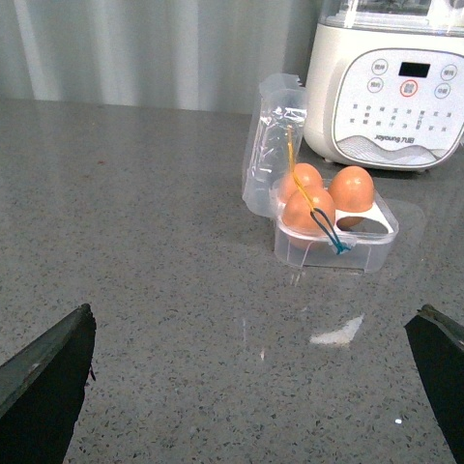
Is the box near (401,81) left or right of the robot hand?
right

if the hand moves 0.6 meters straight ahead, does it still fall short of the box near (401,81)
no

